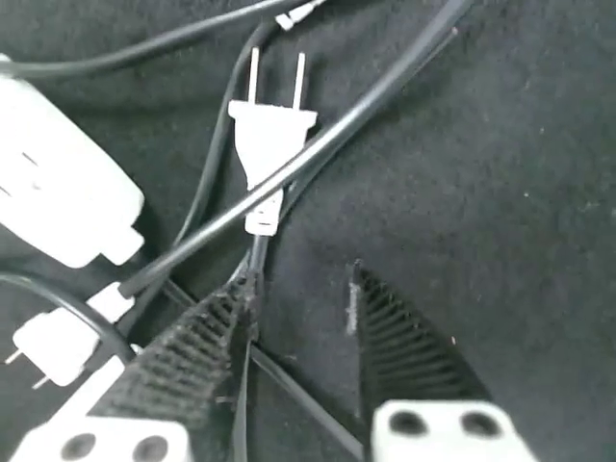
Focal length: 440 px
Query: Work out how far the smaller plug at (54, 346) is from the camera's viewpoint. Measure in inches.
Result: 5.4 inches.
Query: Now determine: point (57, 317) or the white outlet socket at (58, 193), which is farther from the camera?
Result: I think point (57, 317).
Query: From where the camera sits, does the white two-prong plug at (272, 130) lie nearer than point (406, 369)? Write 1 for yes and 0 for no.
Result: 0
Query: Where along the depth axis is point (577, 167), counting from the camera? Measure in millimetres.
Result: That's 129 millimetres.
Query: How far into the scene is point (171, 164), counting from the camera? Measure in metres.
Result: 0.134 metres, roughly.
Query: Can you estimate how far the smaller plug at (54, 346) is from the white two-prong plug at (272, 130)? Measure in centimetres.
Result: Around 9.6 centimetres, point to point.
